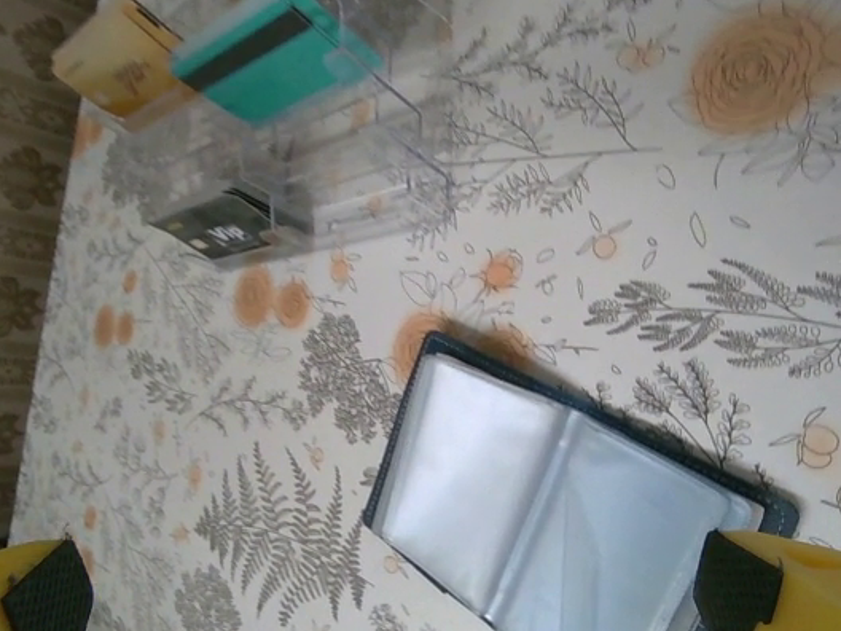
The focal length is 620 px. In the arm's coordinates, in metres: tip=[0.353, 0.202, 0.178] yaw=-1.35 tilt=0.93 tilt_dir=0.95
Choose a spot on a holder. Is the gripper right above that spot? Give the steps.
Holder: at (558, 528)
Spot straight below the gripper: (698, 499)
Offset right in the image ≈ -0.053 m
Offset up in the image ≈ -0.013 m
Image right, in the arm's axes = (cos(yaw), sin(yaw)) = (cos(-1.35), sin(-1.35)) = (0.219, -0.976)
Image up, in the arm's axes = (-sin(yaw), cos(yaw)) = (0.976, 0.219)
Move = offset right × image right + offset up × image up = -0.053 × (0.219, -0.976) + (-0.013) × (0.976, 0.219) = (-0.024, 0.049) m
Target = tip + move = (0.353, 0.202) + (-0.024, 0.049) = (0.329, 0.251) m
Distance to move = √((-0.024)² + 0.049²) = 0.055 m
Lined up (within 0.02 m)? 0.055 ≥ 0.02, so no
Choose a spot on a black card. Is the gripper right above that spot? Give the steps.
Black card: at (215, 225)
Spot straight below the gripper: (698, 499)
Offset right in the image ≈ -0.241 m
Offset up in the image ≈ 0.151 m
Image right, in the arm's axes = (cos(yaw), sin(yaw)) = (cos(-1.35), sin(-1.35)) = (0.219, -0.976)
Image up, in the arm's axes = (-sin(yaw), cos(yaw)) = (0.976, 0.219)
Move = offset right × image right + offset up × image up = -0.241 × (0.219, -0.976) + 0.151 × (0.976, 0.219) = (0.095, 0.268) m
Target = tip + move = (0.353, 0.202) + (0.095, 0.268) = (0.448, 0.470) m
Distance to move = √(0.095² + 0.268²) = 0.284 m
Lined up (within 0.02 m)? 0.284 ≥ 0.02, so no
